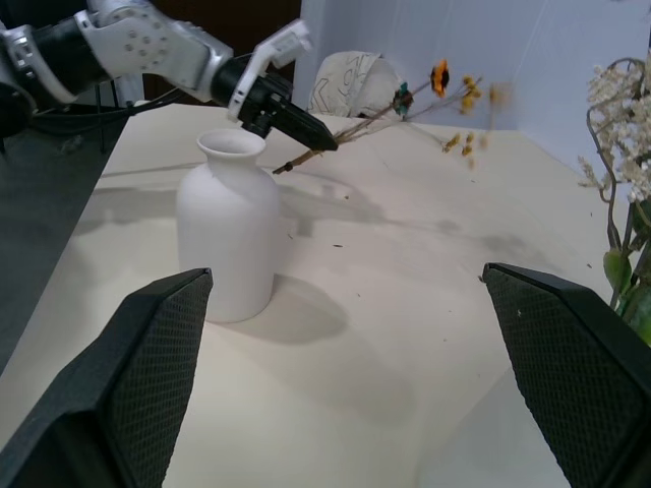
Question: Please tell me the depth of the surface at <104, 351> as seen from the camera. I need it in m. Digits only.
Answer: 0.063

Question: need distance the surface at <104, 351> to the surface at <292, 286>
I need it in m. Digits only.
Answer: 0.309

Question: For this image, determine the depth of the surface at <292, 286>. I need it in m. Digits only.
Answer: 0.370

